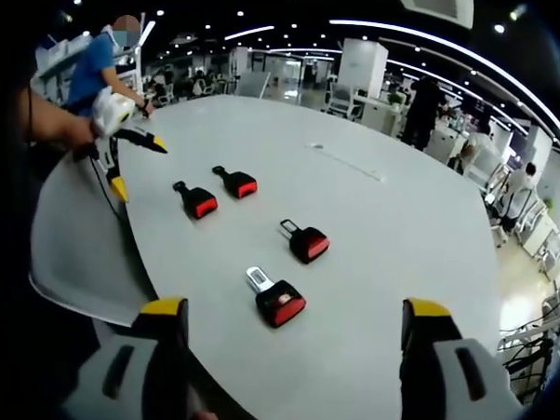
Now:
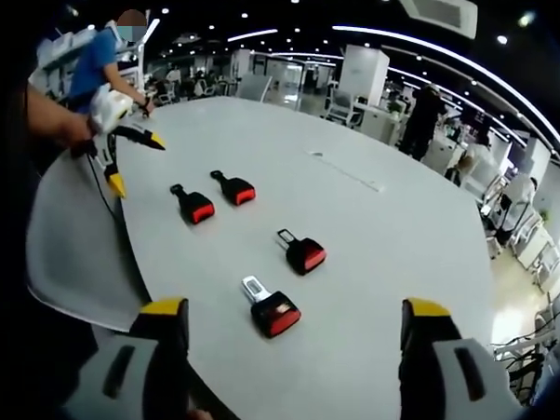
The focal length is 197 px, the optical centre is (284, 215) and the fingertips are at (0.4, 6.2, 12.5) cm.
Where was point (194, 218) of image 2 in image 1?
[198, 213]
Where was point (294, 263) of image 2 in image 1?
[297, 252]
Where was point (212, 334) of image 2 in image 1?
[217, 326]
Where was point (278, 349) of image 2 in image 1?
[284, 339]
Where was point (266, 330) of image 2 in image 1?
[271, 319]
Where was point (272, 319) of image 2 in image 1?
[277, 308]
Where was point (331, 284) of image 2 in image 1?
[335, 272]
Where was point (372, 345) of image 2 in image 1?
[377, 334]
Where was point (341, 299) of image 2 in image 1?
[345, 287]
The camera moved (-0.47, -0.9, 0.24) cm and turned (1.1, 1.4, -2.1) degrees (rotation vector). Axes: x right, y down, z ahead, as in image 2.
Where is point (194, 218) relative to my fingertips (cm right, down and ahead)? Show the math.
Same point in image 1: (198, 213)
Lens distortion: small
With the camera's turn undone = (198, 213) rotated by (-1.1, -1.4, 2.1) degrees = (192, 214)
Parallax in y = 214 - 218 = -4 px, too small to triangulate
Depth by eye ≈ 32.4 cm
Right of the camera ≈ -16.0 cm
Down from the camera ≈ 0.6 cm
From the fingertips = (right, down, depth) - fingertips = (-16.0, 0.6, 32.4) - (0.4, 6.2, 12.5) = (-16.4, -5.6, 19.9) cm
If I closed now, would that point be between the fingertips? no
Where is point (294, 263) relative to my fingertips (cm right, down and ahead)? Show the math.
Same point in image 1: (297, 252)
Lens distortion: small
With the camera's turn undone = (297, 252) rotated by (-1.1, -1.4, 2.1) degrees = (291, 256)
Parallax in y = 256 - 263 = -7 px, too small to triangulate
Depth by eye ≈ 29.1 cm
Right of the camera ≈ 1.4 cm
Down from the camera ≈ 7.3 cm
From the fingertips = (right, down, depth) - fingertips = (1.4, 7.3, 29.1) - (0.4, 6.2, 12.5) = (1.0, 1.1, 16.6) cm
If I closed now, would that point be between the fingertips? no
